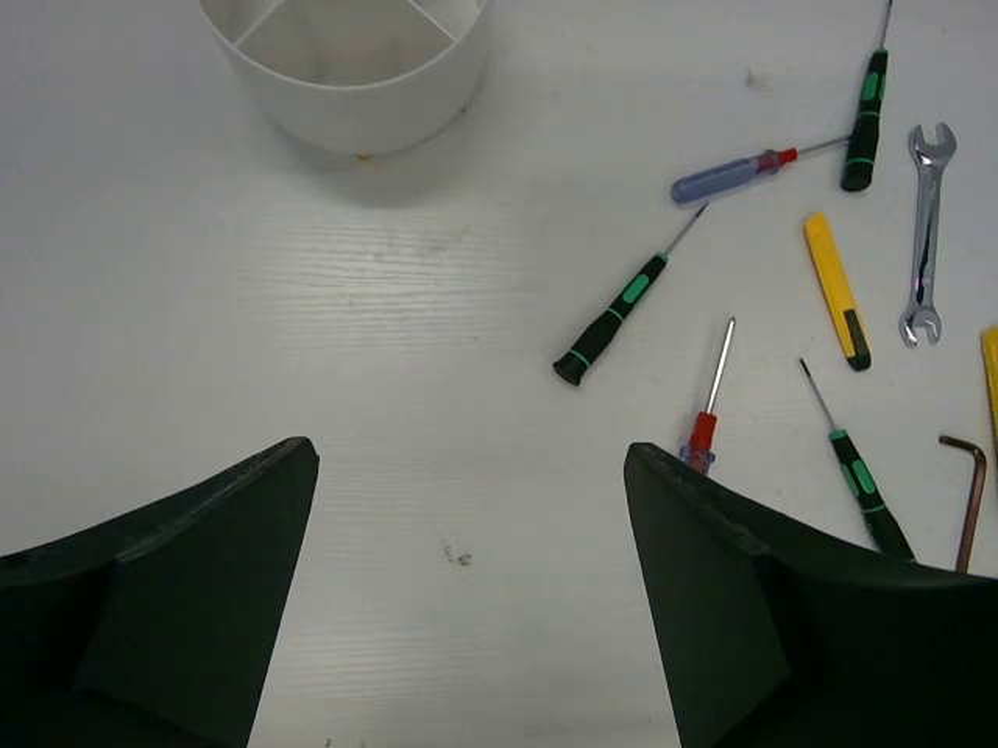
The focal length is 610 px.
Which side of the green-black screwdriver at (577, 362), right or left from the camera's view, is farther from the green-banded black handle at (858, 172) for a hand to reach in?
left

If we want the green-banded black handle and the green-black screwdriver at (577, 362) less likely to touch, which way should the green-banded black handle be nudged sideways in the picture, left or right?
right

In a 1x2 grid whose cells are indexed by increasing x, which cell contains the blue screwdriver at (702, 186), column 1 or column 0?
column 1

Is the blue screwdriver at (702, 186) farther from the left or right edge of the photo?
left

